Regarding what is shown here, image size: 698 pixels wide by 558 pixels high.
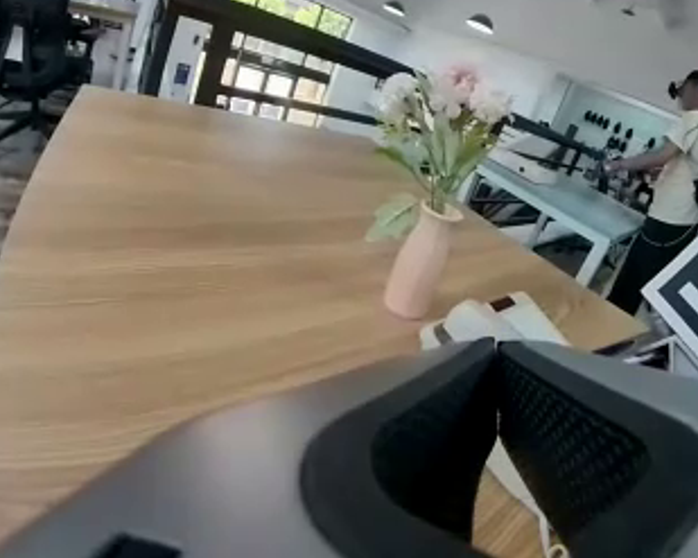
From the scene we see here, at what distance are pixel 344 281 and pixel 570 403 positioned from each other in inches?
14.28

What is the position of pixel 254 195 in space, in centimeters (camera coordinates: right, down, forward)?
(-14.6, -11.9, 53.4)

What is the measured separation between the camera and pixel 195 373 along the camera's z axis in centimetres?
28.1

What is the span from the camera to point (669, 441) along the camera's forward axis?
0.152 feet

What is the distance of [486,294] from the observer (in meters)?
0.48

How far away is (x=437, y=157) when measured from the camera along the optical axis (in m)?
0.33

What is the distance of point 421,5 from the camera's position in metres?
4.91

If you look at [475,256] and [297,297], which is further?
[475,256]

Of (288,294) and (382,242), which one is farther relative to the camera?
(382,242)

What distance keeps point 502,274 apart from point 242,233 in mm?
399

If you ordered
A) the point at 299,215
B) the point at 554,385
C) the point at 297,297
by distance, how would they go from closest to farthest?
the point at 554,385, the point at 297,297, the point at 299,215

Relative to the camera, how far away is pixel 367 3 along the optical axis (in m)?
5.17

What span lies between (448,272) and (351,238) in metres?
0.15

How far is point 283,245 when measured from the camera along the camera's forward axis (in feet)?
1.49

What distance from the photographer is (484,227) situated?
709 mm

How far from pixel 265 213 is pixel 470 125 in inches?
12.30

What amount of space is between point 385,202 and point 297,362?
0.43m

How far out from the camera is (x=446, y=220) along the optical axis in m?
0.34

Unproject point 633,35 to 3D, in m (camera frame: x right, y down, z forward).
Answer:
(4.152, -3.654, 3.034)

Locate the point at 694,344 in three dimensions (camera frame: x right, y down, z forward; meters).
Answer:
(0.161, 0.047, 0.117)

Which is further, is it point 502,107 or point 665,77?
point 665,77

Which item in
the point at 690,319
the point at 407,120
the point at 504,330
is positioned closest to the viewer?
the point at 690,319

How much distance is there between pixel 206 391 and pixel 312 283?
0.564 feet
